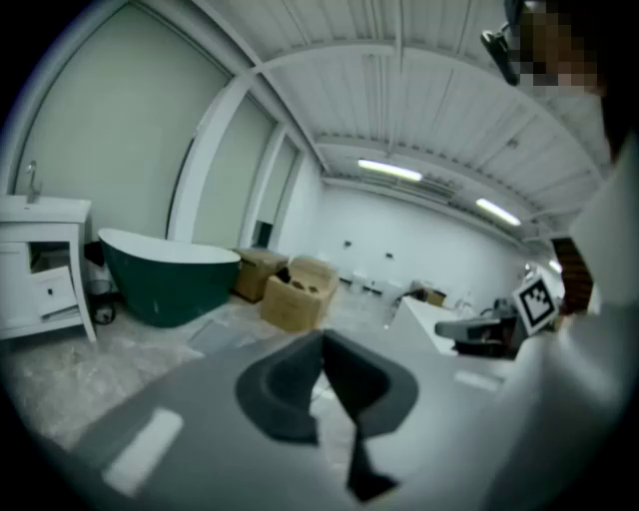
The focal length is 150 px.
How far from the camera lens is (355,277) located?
321.3 cm

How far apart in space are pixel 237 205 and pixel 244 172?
1.442 feet

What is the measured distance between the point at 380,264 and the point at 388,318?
4.995ft

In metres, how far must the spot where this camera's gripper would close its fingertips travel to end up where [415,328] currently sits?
1.331

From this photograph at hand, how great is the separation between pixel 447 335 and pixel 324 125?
116.62 inches

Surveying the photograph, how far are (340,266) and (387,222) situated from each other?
63.71 inches

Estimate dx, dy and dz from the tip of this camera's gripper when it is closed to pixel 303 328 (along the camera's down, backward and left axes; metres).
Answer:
(0.600, -1.165, 0.155)

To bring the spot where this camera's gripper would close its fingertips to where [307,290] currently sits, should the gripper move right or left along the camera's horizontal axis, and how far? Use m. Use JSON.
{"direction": "left", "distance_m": 0.119}

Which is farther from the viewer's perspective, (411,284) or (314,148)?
(411,284)

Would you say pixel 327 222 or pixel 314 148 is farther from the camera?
pixel 327 222

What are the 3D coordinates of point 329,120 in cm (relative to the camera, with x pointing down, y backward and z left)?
(-214.9, -187.4, -16.7)

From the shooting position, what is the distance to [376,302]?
293.4 cm

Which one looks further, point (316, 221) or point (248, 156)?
point (316, 221)

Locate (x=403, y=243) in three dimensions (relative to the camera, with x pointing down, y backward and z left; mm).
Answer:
(-331, -3334, -2037)

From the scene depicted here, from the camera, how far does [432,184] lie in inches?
96.59

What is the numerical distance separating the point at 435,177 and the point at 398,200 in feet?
3.653

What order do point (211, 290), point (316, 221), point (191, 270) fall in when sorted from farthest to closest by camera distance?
1. point (316, 221)
2. point (211, 290)
3. point (191, 270)

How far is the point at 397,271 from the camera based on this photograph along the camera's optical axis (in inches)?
134.07

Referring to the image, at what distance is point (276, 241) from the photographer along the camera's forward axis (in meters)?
2.750

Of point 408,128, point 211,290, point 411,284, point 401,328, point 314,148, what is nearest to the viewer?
point 211,290

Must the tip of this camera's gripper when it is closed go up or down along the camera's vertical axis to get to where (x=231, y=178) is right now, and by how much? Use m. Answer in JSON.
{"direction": "up", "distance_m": 0.996}

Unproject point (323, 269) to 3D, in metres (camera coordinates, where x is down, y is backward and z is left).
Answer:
(0.149, -1.673, -0.052)

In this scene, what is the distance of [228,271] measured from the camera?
1.243m

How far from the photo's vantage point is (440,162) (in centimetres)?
172.3

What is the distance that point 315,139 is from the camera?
91.41 inches

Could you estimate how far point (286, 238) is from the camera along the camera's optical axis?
9.569ft

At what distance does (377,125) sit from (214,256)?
2.788 meters
